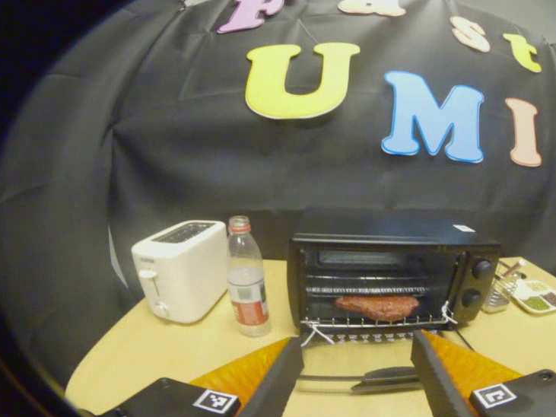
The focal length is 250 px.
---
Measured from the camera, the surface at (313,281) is 47 cm away.
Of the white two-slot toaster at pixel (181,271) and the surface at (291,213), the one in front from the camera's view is the white two-slot toaster at pixel (181,271).
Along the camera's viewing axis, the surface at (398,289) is 42 cm out.
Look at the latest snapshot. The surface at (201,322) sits 43 cm from the camera.
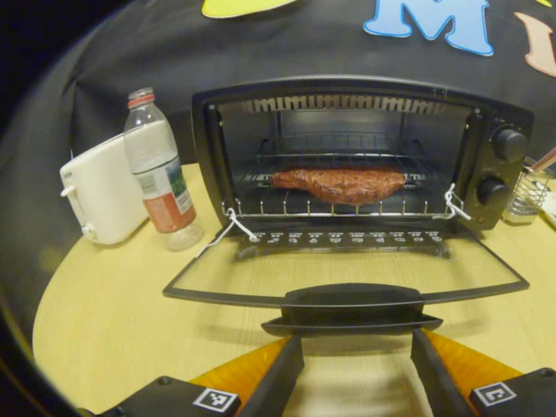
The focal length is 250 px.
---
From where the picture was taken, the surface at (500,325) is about 13 cm away.
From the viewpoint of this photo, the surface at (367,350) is 15 cm away.
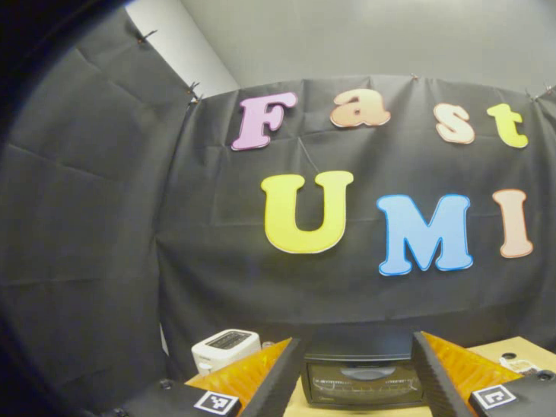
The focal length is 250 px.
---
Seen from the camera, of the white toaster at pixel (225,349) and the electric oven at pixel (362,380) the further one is the white toaster.
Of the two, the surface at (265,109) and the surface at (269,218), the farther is the surface at (265,109).
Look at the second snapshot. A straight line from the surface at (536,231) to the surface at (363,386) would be 37 cm long.
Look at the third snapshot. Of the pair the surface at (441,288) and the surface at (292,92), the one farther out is the surface at (292,92).
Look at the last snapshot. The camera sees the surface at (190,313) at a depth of 89 cm.
